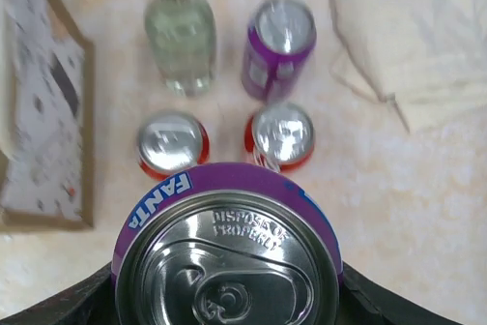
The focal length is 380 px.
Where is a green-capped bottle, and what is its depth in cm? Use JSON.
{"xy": [180, 24], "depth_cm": 31.3}
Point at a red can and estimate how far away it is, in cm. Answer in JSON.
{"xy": [278, 138], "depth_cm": 32.2}
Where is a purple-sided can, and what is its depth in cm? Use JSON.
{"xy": [280, 30], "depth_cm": 33.5}
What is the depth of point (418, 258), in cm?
43.6
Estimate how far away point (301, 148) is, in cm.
32.4
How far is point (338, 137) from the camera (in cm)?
44.5
